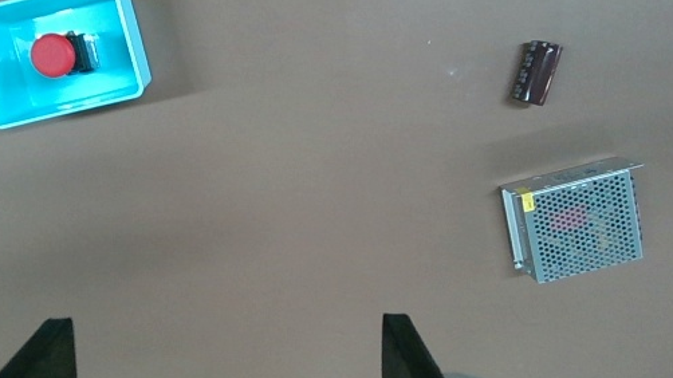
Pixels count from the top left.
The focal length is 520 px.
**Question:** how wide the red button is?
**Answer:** 3.8 centimeters

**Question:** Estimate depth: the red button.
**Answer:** 45.1 centimeters

